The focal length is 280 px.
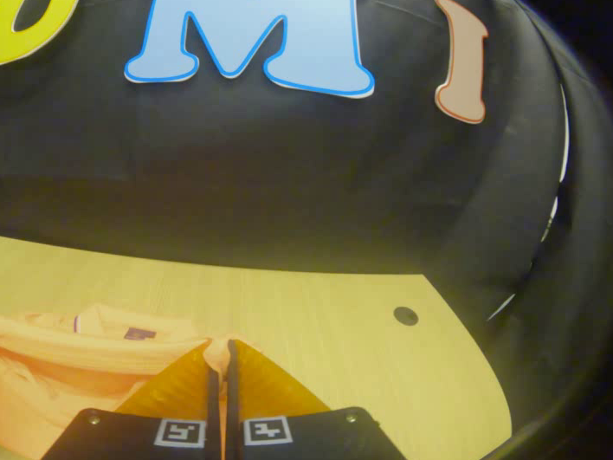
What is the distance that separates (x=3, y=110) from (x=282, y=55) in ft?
1.627

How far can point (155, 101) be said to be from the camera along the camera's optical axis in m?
0.301

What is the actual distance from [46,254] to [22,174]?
0.183 m

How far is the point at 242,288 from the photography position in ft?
1.418

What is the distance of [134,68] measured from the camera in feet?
0.882

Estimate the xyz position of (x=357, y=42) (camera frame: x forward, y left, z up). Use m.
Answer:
(0.304, -0.099, 0.291)

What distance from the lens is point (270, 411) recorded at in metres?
0.077

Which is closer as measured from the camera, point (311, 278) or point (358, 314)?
point (358, 314)

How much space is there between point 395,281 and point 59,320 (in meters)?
0.604

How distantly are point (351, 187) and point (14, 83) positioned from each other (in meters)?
0.628

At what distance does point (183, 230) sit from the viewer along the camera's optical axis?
16.31 inches

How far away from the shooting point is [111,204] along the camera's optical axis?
35.9cm

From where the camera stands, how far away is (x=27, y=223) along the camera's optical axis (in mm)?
325

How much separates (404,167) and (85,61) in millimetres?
543

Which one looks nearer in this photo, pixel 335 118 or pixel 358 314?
pixel 335 118

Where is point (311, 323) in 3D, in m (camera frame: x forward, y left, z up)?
(0.396, -0.014, -0.157)

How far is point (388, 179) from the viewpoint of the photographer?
446mm

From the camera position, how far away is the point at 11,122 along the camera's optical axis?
22.9 cm

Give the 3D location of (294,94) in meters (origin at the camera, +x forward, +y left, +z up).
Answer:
(0.339, 0.003, 0.207)

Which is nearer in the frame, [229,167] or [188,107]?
[188,107]

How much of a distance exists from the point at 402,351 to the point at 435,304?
0.585 feet
